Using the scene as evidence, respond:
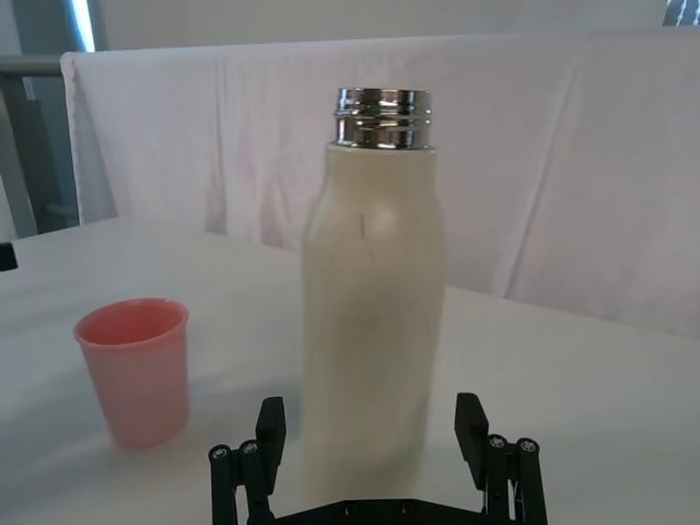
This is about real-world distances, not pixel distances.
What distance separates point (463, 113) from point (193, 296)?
404 millimetres

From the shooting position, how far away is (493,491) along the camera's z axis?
0.138m

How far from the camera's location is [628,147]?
0.473 metres

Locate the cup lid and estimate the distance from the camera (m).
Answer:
(383, 118), 0.162 m

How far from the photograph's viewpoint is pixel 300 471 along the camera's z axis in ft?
0.894

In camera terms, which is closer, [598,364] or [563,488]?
[563,488]

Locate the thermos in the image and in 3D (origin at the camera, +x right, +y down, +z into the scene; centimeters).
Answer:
(374, 296), at (0.8, 1.1, 17.2)

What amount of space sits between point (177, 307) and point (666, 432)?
36.8cm

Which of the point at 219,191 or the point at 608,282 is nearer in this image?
the point at 608,282

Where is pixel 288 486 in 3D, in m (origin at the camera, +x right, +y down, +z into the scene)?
(-0.040, 0.132, 0.261)

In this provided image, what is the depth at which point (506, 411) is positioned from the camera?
1.096 ft

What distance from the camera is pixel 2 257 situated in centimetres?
28.5

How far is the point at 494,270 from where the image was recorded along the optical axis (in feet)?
1.909

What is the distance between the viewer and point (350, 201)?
0.169 m

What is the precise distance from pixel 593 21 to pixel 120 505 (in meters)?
0.813

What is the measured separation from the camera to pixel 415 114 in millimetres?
165

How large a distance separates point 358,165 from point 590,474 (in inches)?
10.08

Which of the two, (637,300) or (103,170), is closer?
(637,300)

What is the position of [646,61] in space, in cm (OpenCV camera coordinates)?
(30.5, -21.6, 44.5)
